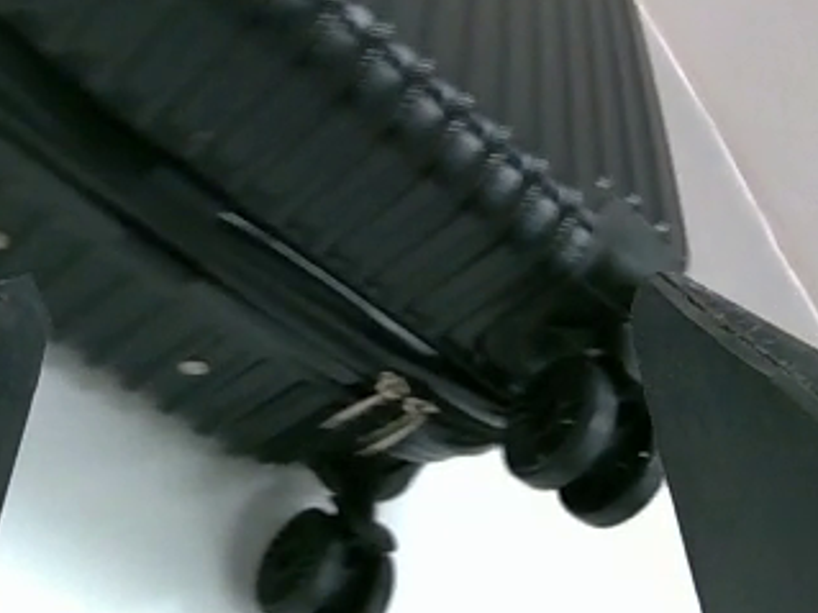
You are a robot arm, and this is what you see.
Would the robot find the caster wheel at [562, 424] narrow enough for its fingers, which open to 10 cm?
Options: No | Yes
Yes
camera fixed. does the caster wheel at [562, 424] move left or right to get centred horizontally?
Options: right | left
left
